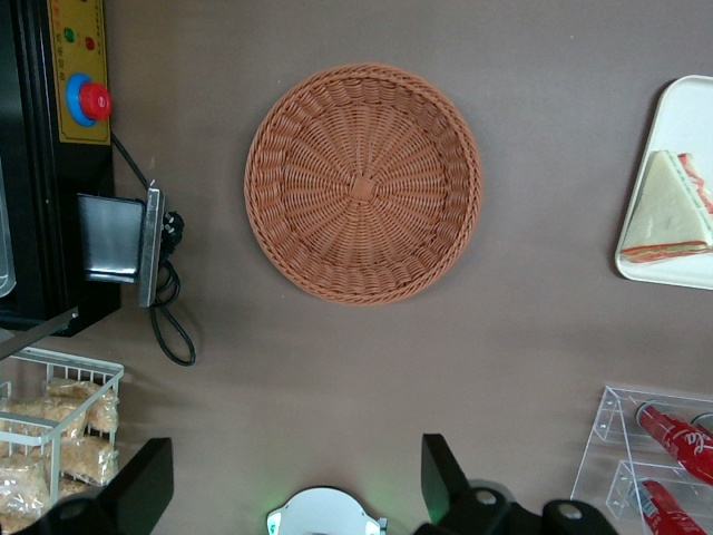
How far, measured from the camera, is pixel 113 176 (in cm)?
59.2

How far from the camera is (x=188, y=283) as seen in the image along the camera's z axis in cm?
63.0

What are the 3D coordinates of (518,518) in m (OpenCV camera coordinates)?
(0.037, 0.057, 0.100)

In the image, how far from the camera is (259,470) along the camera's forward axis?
0.702 meters

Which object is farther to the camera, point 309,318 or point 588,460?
point 588,460

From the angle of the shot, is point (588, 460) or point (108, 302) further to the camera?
point (588, 460)

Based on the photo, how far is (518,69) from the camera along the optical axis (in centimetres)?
55.0

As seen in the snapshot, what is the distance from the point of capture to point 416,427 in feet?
2.217

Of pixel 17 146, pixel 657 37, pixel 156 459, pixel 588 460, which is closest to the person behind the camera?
pixel 156 459

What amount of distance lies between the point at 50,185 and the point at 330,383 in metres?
0.441

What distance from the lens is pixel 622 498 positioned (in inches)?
26.26

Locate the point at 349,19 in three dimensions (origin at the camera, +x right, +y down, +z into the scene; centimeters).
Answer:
(-1.3, -32.0, 54.1)

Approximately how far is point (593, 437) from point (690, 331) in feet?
0.698

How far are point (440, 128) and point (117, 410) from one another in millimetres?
634

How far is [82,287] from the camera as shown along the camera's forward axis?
0.555m

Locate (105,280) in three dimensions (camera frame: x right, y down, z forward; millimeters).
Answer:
(-334, 9, 565)

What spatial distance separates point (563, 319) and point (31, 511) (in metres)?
0.790

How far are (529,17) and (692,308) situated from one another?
1.523ft

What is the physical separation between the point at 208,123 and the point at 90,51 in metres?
0.151

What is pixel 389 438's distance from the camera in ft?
2.237

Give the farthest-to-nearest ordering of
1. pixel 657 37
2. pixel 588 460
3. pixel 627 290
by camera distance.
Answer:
pixel 588 460
pixel 627 290
pixel 657 37

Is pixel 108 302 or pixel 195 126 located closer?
pixel 195 126

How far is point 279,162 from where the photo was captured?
561 millimetres
